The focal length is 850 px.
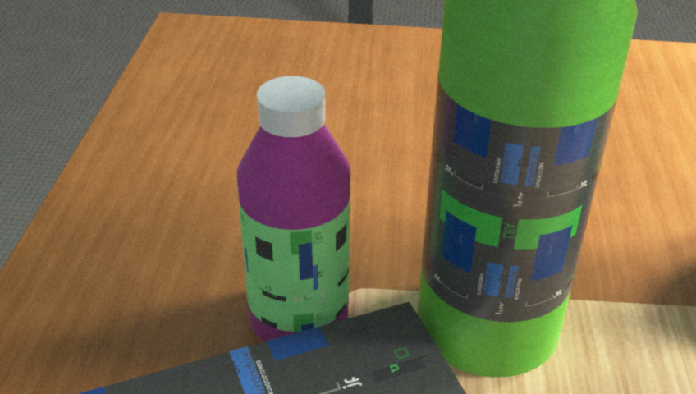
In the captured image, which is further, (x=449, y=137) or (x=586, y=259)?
(x=586, y=259)

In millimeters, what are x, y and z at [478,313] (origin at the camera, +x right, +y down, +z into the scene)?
(62, 55, 403)

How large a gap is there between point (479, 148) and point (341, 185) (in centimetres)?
7.1

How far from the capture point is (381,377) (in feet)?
1.30

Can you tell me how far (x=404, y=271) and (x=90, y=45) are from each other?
6.222 ft

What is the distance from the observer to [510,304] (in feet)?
1.30

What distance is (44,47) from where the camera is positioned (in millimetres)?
2189

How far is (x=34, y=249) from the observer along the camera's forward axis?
499 millimetres

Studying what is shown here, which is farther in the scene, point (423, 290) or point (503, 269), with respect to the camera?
point (423, 290)

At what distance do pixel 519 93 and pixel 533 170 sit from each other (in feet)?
0.12

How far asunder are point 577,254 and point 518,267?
1.43 inches

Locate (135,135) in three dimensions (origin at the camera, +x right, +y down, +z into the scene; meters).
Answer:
(-0.148, -0.043, 0.593)

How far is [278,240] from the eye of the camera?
0.39 meters

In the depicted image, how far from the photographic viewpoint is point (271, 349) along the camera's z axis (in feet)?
1.34

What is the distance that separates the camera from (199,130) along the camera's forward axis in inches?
23.56

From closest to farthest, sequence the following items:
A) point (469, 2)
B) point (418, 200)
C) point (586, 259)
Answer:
point (469, 2) < point (586, 259) < point (418, 200)

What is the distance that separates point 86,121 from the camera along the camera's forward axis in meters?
1.92

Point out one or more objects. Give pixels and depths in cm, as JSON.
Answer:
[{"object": "bottle", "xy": [294, 213], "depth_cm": 38.2}]
